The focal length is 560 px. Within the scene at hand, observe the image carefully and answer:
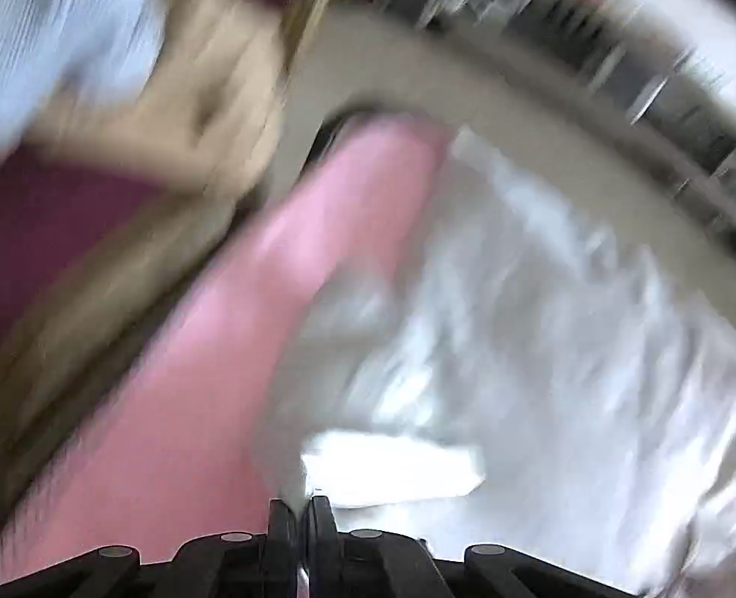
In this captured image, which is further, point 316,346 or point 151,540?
point 316,346

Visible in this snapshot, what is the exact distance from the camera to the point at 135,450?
219 millimetres

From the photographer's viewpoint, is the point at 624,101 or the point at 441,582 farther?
the point at 624,101

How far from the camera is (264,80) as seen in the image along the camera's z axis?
30.4 cm

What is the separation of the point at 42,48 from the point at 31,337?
0.126 metres

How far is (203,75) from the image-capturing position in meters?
0.265

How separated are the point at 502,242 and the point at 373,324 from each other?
182 mm

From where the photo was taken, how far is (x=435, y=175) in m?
0.477

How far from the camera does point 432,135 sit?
53.6cm

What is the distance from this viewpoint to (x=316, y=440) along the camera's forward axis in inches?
9.56

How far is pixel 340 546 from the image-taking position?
102 millimetres

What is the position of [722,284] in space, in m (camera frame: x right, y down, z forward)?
(1.325, -0.102, 1.793)

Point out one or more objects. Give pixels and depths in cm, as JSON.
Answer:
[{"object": "white garment", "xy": [511, 329], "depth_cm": 37.5}, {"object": "pink cloth-covered table", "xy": [180, 419], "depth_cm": 23.8}]

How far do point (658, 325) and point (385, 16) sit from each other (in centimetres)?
199.0

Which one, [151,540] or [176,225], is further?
[176,225]

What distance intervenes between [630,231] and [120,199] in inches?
66.66

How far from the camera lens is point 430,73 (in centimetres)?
182.3

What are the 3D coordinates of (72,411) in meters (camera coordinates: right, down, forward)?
(-0.133, 0.048, 0.225)
